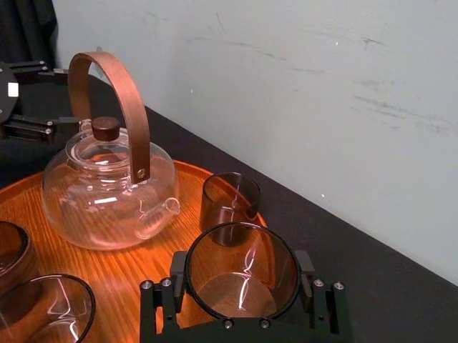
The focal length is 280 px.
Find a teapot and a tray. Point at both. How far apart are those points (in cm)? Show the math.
Teapot: at (110, 185), depth ≈ 26.5 cm
Tray: at (113, 274), depth ≈ 27.6 cm
Difference across the image ≈ 8.9 cm
Depth difference = 27.6 - 26.5 = 1.1 cm
Distance = sqrt(difference across the image^2 + depth difference^2) = sqrt(8.9^2 + 1.1^2) = 9.0 cm
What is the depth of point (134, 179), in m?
0.258
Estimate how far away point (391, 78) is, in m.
0.308
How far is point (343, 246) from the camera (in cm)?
35.4
